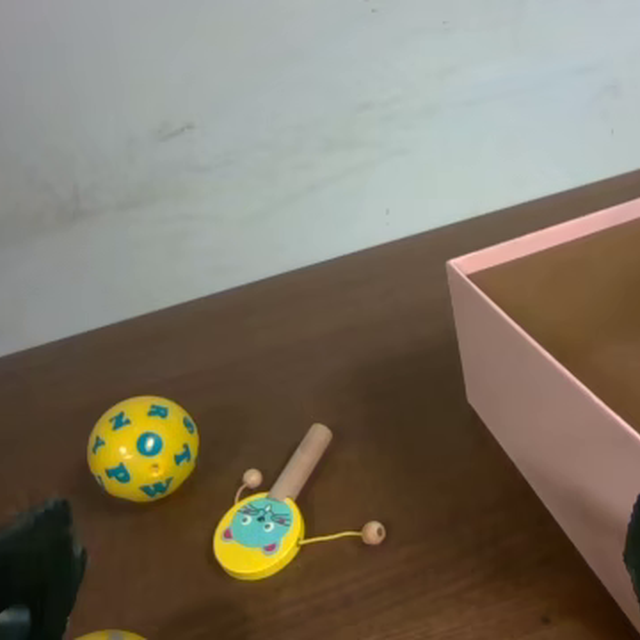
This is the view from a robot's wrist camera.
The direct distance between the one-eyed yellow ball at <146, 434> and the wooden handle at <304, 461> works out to 3.7 inches.
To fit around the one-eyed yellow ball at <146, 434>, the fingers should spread 2.4 inches.
